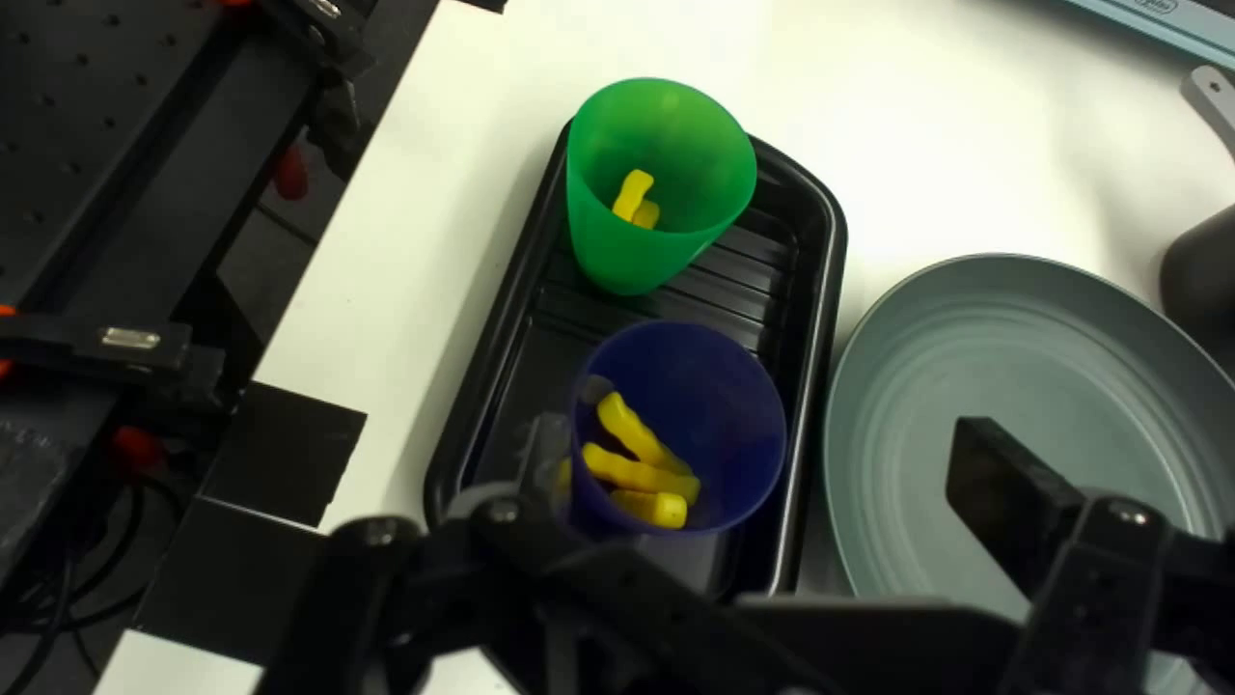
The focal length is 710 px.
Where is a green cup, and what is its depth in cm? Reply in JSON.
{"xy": [674, 184], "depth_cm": 33.5}
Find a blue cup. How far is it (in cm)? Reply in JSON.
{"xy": [718, 416], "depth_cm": 28.4}
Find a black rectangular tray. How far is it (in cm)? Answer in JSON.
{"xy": [525, 385], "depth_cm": 31.7}
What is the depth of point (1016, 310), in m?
0.375
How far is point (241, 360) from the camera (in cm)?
30.0
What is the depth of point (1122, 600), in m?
0.088
